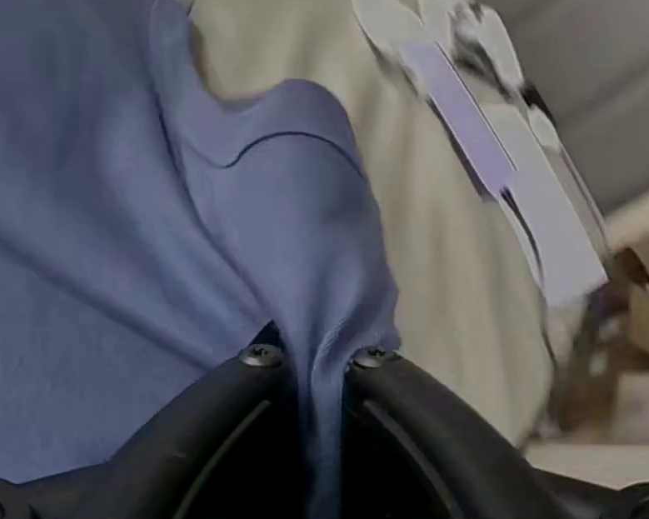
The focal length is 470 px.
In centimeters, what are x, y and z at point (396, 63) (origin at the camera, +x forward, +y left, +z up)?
(38.2, -6.4, 16.8)

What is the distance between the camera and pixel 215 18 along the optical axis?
255 mm

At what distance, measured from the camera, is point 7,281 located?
123 millimetres

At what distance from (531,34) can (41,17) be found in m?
0.641

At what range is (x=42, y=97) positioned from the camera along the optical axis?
0.141 metres

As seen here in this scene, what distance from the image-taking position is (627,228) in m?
0.616

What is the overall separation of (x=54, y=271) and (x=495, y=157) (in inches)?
15.29

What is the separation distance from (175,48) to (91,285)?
0.370 ft

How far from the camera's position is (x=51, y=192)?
13.6 centimetres

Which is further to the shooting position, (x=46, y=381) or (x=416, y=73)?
(x=416, y=73)

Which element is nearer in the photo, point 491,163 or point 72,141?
point 72,141

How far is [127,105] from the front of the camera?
0.529 feet

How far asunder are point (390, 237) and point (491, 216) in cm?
14.4

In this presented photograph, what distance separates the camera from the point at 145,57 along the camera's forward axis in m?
0.178

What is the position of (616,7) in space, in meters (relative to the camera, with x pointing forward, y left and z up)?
(0.497, -0.405, 0.313)

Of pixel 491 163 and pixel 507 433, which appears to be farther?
pixel 491 163

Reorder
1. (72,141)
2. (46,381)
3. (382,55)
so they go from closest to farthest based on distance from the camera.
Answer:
(46,381) → (72,141) → (382,55)

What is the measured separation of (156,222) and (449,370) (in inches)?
7.35

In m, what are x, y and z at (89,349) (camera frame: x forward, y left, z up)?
(0.132, 0.069, -0.030)

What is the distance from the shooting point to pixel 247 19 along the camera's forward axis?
27.6 centimetres

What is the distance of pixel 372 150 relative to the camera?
30.7 cm

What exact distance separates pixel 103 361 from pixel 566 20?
0.677 meters

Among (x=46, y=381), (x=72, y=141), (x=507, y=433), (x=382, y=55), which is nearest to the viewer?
(x=46, y=381)
